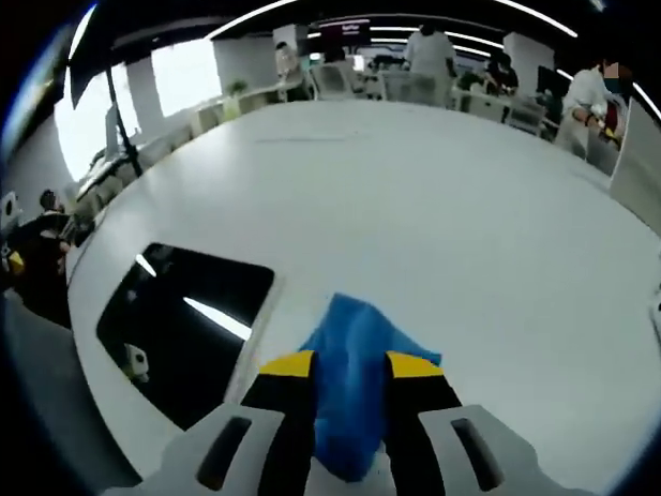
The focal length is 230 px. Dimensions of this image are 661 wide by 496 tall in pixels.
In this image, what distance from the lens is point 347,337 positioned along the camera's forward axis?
0.420 feet

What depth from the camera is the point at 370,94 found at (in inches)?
77.09

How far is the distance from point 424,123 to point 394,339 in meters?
0.608

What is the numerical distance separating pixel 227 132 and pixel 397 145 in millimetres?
613

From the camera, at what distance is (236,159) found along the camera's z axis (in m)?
0.429

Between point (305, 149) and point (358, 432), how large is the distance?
16.98 inches

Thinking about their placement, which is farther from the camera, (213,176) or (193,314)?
(213,176)

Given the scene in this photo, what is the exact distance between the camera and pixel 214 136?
0.678 metres

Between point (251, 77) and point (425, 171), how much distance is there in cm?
624.8

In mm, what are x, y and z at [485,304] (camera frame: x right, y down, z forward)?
(124, 45, 147)

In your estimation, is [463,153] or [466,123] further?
[466,123]

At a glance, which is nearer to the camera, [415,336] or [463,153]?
[415,336]

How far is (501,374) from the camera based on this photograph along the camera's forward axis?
0.344ft

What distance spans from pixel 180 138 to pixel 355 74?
4241mm

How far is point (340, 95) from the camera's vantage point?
1.753 meters

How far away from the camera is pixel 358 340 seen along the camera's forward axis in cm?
12.5

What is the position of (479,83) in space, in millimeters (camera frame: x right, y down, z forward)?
(1883, -2149, 1839)

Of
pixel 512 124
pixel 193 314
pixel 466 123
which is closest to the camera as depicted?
pixel 193 314

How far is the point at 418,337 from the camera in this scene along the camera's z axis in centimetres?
13.8

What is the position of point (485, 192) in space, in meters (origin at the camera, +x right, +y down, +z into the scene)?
(0.220, -0.081, 0.260)

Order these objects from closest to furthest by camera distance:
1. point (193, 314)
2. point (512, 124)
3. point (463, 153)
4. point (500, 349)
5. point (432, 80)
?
point (500, 349)
point (193, 314)
point (463, 153)
point (432, 80)
point (512, 124)

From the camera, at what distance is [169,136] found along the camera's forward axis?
3.571 meters

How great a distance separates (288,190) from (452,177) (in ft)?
0.784
